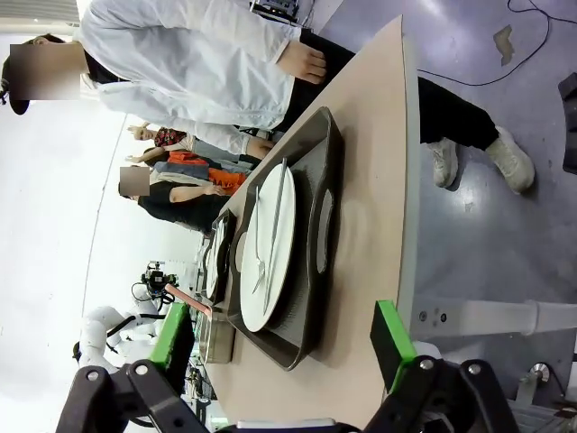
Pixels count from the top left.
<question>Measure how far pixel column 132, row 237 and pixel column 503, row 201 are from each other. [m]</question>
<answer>4.37 m</answer>
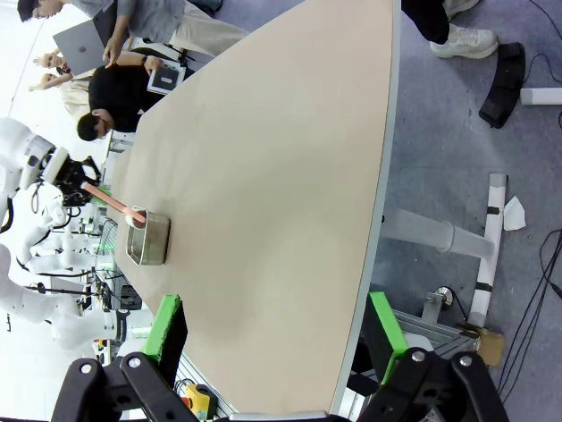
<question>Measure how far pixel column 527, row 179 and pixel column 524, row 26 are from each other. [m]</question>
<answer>0.61 m</answer>
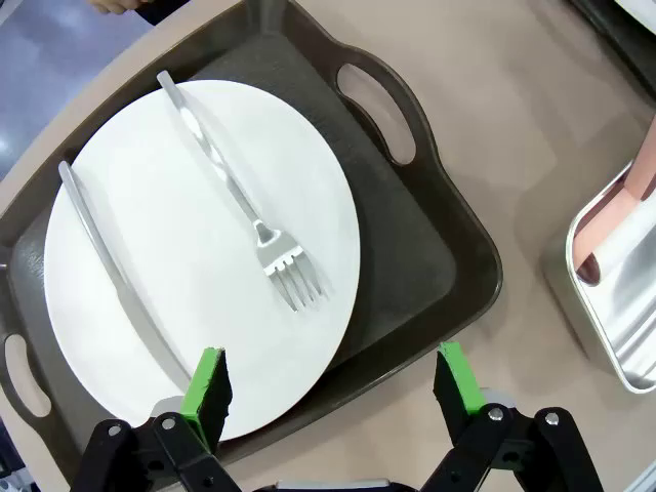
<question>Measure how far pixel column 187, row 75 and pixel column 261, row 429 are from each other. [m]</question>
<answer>0.27 m</answer>
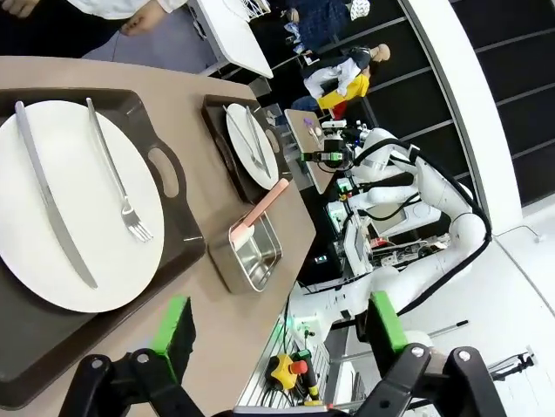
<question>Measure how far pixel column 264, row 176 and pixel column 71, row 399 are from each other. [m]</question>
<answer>0.80 m</answer>
